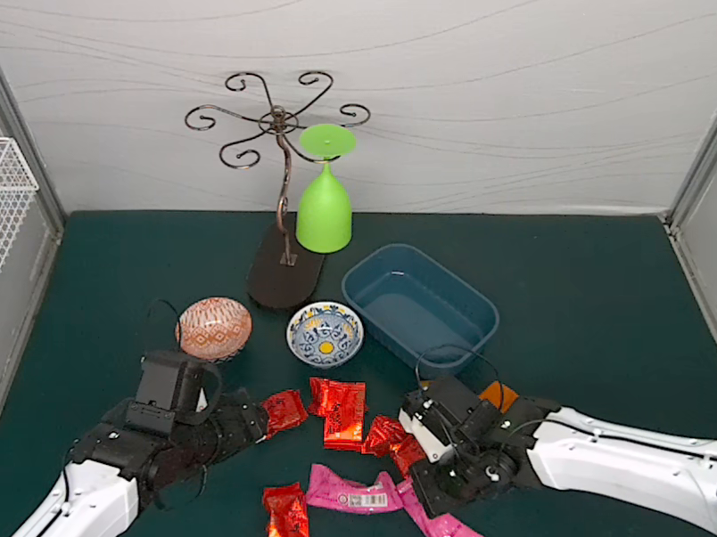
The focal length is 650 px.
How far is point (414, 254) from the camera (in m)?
1.106
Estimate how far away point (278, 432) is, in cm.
94.9
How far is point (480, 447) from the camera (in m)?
0.647
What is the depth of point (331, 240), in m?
0.948
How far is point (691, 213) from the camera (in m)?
1.238
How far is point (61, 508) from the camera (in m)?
0.520
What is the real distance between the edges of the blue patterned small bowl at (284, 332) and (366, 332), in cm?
12.8
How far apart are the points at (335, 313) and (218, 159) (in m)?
0.333
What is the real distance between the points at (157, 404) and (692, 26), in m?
0.935
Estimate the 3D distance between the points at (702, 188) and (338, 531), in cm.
88.9
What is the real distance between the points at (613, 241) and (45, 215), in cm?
106.2
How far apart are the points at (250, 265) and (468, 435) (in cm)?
58.5
